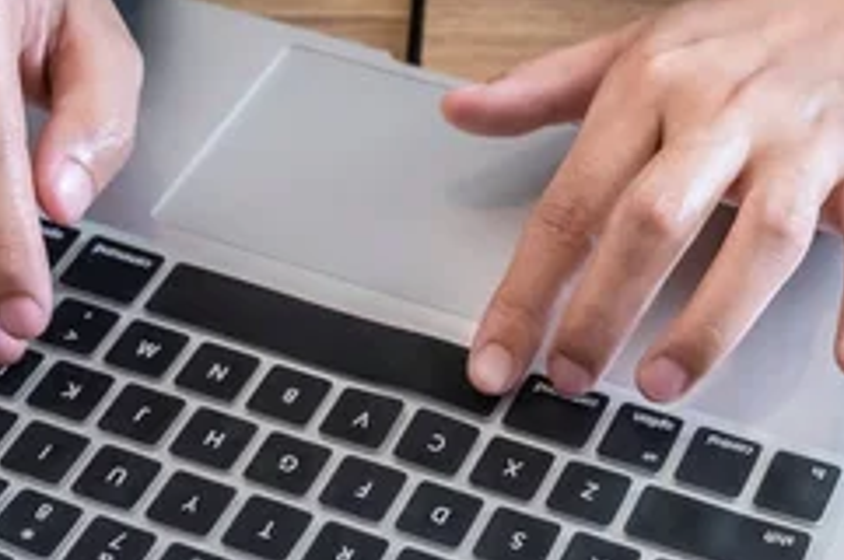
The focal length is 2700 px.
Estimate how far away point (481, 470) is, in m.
0.57
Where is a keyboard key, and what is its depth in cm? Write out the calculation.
Location: (320, 337)
Edges: (159, 288), (495, 404)
Span in the image = √((495 − 159)² + (404 − 288)²) = 355 px
True span ≈ 7.9 cm
Depth = focal length × true span ÷ span in the image = 2700 × 7.9 ÷ 355 = 60.1 cm
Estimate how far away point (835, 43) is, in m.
0.64
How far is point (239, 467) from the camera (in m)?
0.58
